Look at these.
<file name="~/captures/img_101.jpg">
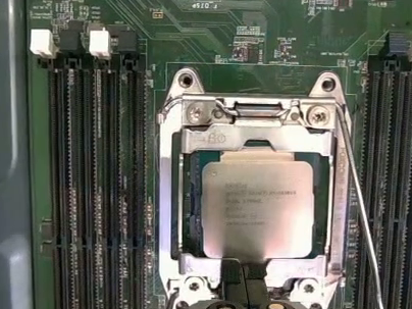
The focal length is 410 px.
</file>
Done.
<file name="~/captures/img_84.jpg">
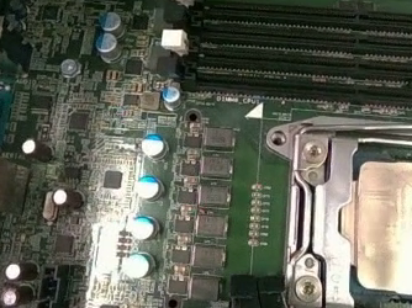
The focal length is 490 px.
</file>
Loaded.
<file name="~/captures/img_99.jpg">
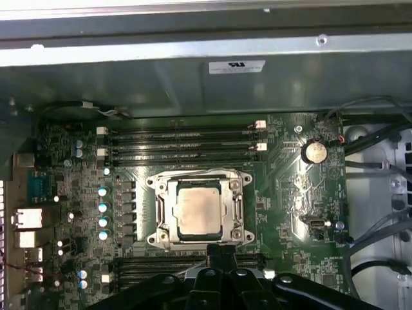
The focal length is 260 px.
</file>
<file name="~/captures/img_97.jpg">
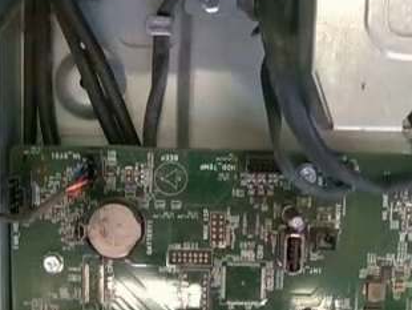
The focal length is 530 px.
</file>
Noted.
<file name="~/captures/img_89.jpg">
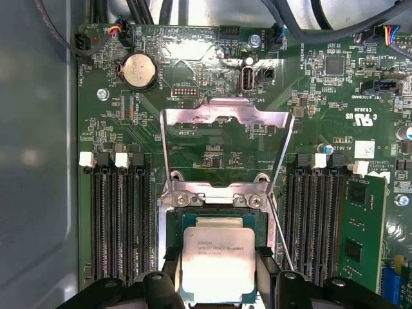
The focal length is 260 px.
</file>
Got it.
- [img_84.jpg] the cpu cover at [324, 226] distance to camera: 168 mm
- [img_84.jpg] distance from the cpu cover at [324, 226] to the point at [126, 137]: 78 mm
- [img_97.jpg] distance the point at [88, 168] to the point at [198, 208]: 44 mm
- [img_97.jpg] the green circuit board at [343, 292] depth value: 201 mm
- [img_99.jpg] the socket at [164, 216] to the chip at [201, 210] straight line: 36 mm
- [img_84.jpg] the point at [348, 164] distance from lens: 170 mm
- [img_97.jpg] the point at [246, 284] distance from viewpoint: 200 mm
